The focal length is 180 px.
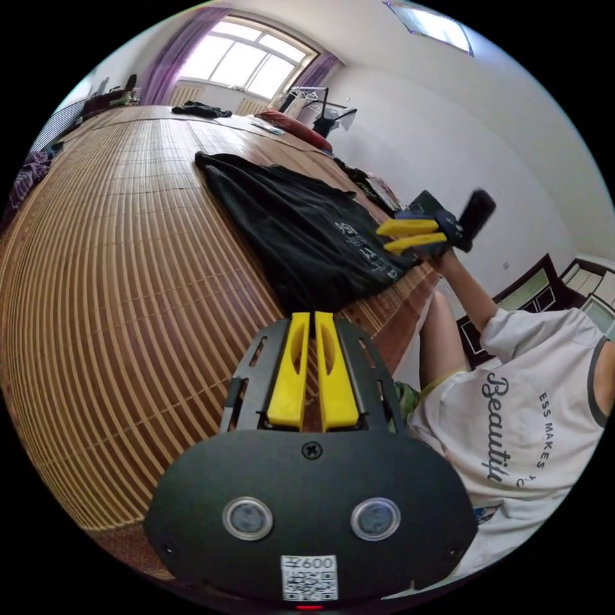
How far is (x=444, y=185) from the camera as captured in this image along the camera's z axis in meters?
2.466

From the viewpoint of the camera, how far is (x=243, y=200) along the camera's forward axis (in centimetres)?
36.0

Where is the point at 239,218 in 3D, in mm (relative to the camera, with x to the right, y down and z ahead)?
(-150, -197, 328)

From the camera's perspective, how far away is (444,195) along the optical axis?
8.400ft

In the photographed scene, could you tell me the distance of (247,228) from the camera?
0.326 m

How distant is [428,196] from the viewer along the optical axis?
2450 millimetres

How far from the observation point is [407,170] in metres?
2.811

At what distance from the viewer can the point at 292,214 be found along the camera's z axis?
41.9 centimetres

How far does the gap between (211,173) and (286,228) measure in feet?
0.906

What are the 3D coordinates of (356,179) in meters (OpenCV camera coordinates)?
(0.386, -1.161, 1.272)

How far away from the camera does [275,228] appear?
371 mm

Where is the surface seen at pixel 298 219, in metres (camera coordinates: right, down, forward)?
(-0.035, -0.242, 0.425)

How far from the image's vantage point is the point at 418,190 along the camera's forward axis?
2871mm
